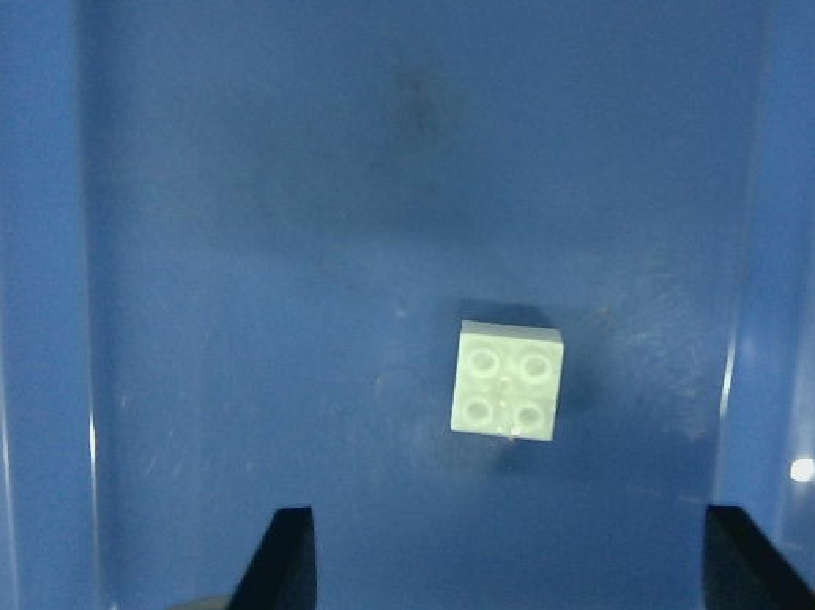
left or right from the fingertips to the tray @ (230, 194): left
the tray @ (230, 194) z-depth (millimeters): 271
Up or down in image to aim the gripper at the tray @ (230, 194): up
